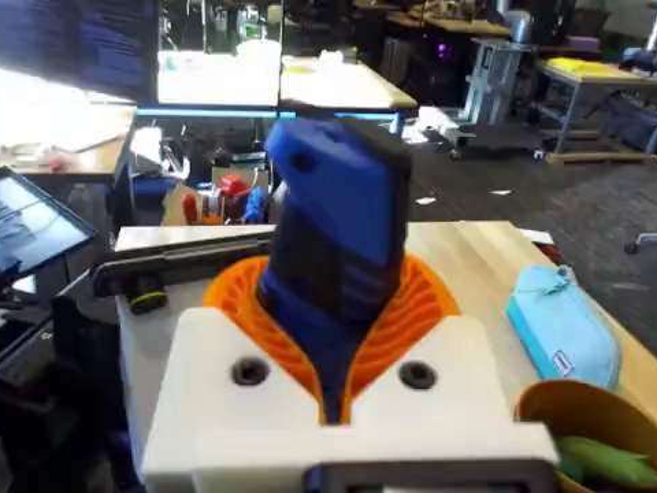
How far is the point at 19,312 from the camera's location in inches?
14.86

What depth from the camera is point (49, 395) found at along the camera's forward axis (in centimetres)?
33.0

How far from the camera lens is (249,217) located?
3.904ft

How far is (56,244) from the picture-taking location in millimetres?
823

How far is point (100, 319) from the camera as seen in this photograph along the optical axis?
27.9 cm

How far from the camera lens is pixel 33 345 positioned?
344 mm

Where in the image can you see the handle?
[333, 233]

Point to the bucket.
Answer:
(591, 432)
